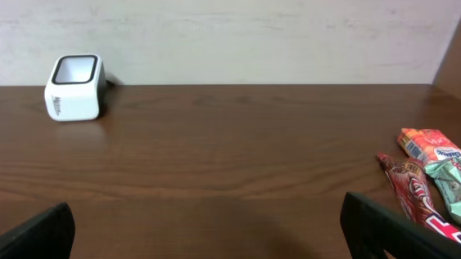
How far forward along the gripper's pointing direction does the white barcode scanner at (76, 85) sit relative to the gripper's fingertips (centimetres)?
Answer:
The forward offset of the white barcode scanner at (76, 85) from the gripper's fingertips along the gripper's axis is 37.0 centimetres.
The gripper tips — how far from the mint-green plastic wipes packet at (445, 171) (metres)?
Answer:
Distance from the claw tips to the mint-green plastic wipes packet at (445, 171) is estimated at 0.379 metres.
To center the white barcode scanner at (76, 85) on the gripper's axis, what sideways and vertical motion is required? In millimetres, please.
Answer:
In the gripper's own frame, pointing the fingers straight at the white barcode scanner at (76, 85) calls for a shift of 217 millimetres left and 56 millimetres down.
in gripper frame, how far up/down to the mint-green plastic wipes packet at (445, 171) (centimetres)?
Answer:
For the arm to point straight at the mint-green plastic wipes packet at (445, 171), its up/down shift in the gripper frame is 11.5 centimetres down.
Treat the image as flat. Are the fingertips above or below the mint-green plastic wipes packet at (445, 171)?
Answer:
The fingertips appear below the mint-green plastic wipes packet at (445, 171) in the image.
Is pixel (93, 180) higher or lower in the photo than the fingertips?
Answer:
Pixel (93, 180) is higher in the photo.
